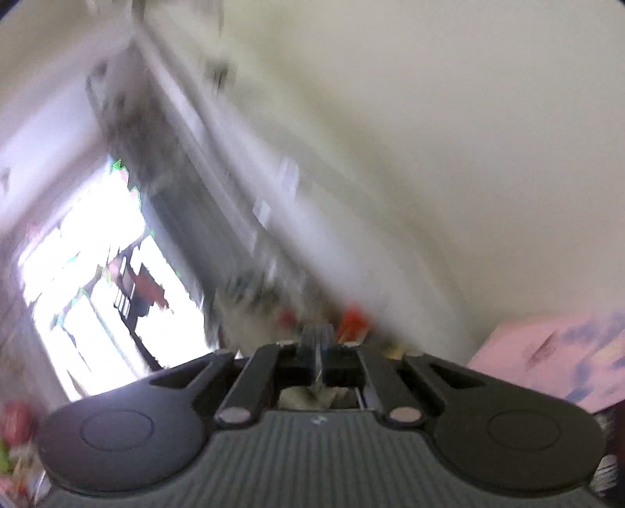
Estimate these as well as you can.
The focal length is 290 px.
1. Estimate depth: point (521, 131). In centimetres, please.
Roughly 26.1 cm.
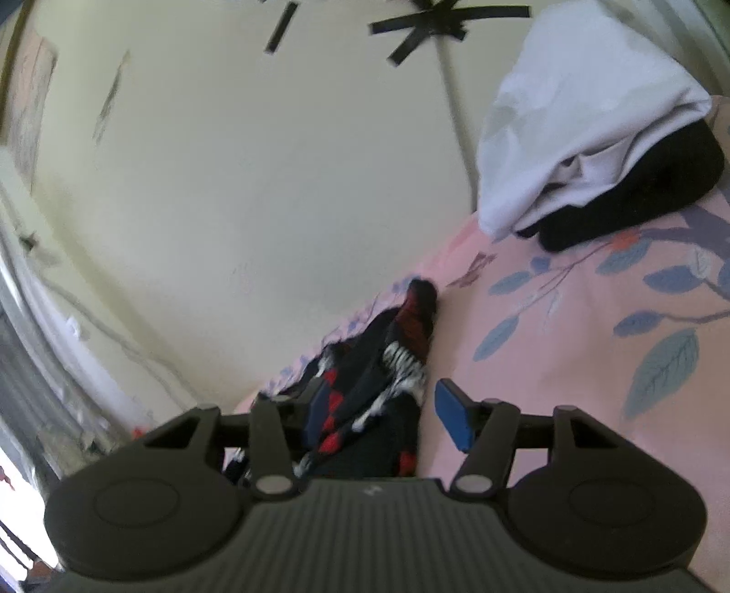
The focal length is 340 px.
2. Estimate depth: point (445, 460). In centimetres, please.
Roughly 20.2 cm.
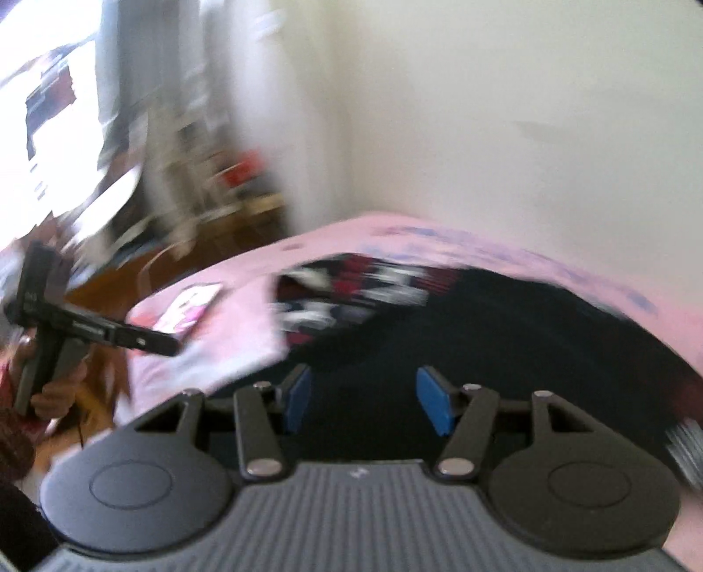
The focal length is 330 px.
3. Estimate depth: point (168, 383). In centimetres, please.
Roughly 33.0 cm.
